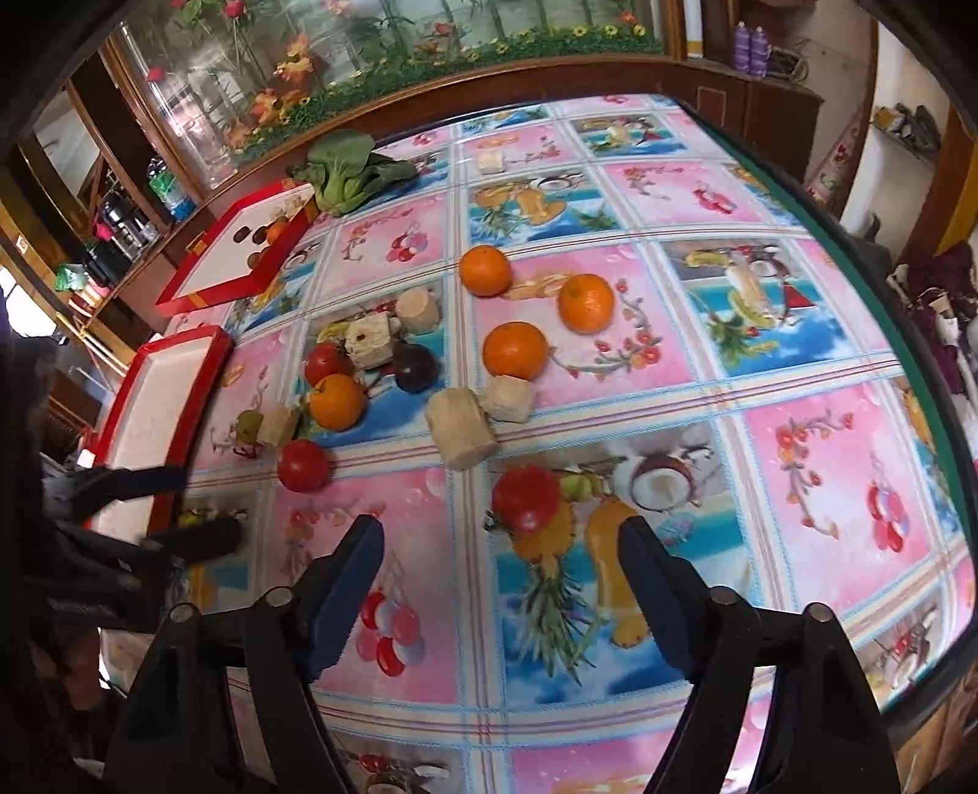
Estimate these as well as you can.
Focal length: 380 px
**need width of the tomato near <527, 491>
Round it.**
It measures about 3 centimeters.

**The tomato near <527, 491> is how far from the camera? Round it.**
Around 16 centimeters.

